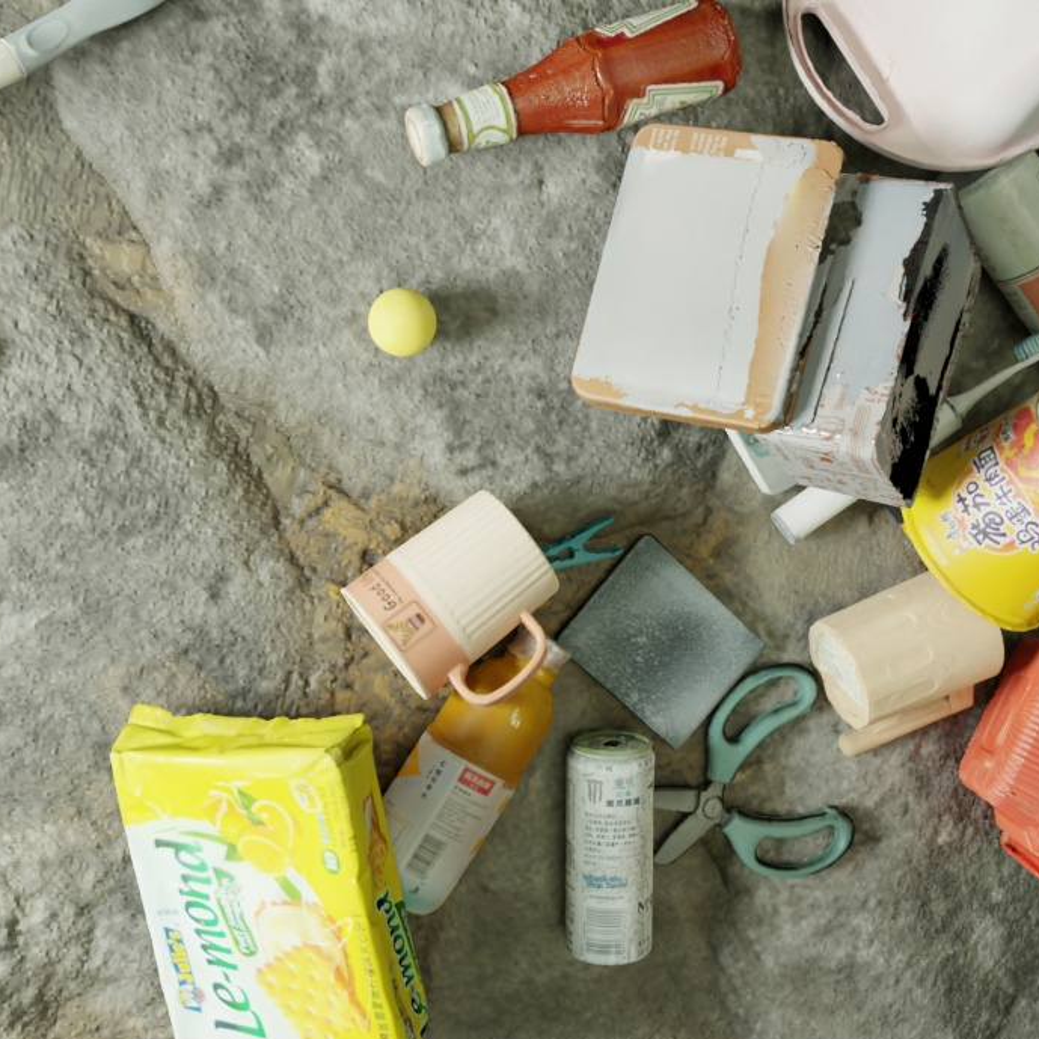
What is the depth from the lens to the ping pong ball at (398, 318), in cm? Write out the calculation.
Edges: (367, 322), (437, 322)
Real span across the view ≈ 4.2 cm
Span in pixels = 437 - 367 = 70 px
Focal length ≈ 1380 px
Distance from the camera = focal length * real span / span in pixels = 1380 * 4.2 / 70 = 82.8 cm
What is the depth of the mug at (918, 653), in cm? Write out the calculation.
Edges: (826, 698), (996, 626)
Real span across the view ≈ 12.7 cm
Span in pixels = sqrt((996 - 826)^2 + (698 - 626)^2) = 185 px
Distance from the camera = focal length * real span / span in pixels = 1380 * 12.7 / 185 = 94.7 cm
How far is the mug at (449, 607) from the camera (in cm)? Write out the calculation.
Edges: (389, 658), (542, 550)
Real span across the view ≈ 11.3 cm
Span in pixels = sqrt((542 - 389)^2 + (658 - 550)^2) = 187 px
Distance from the camera = focal length * real span / span in pixels = 1380 * 11.3 / 187 = 83.4 cm
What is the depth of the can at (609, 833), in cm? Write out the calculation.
Edges: (609, 729), (609, 966)
Real span across the view ≈ 15.5 cm
Span in pixels = 966 - 729 = 237 px
Distance from the camera = focal length * real span / span in pixels = 1380 * 15.5 / 237 = 90.3 cm
